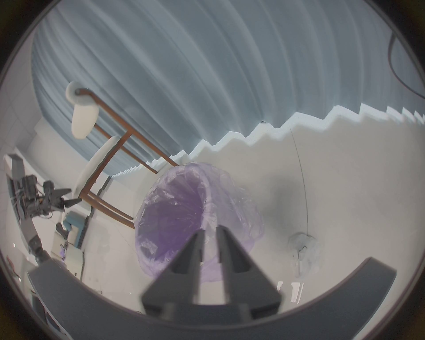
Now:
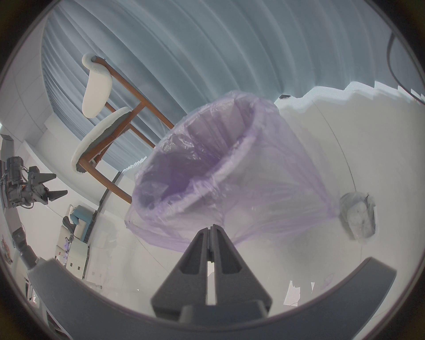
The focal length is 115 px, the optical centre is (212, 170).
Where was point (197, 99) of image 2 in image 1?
[181, 122]
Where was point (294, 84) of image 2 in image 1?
[273, 116]
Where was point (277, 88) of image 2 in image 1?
[257, 116]
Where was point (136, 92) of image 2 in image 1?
[121, 121]
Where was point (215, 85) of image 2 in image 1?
[197, 113]
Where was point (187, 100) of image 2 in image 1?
[171, 124]
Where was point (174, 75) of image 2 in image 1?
[157, 100]
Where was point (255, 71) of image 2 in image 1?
[234, 103]
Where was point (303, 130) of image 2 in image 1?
[271, 168]
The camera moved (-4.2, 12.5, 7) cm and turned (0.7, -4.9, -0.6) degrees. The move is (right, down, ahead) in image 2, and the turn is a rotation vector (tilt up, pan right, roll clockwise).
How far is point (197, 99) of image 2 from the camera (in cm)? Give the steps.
Match in image 1: (181, 122)
Lens distortion: too large to triangulate
Depth ≈ 57.9 cm
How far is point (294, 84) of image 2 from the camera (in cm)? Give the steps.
Match in image 1: (273, 116)
Lens distortion: too large to triangulate
Depth ≈ 35.3 cm
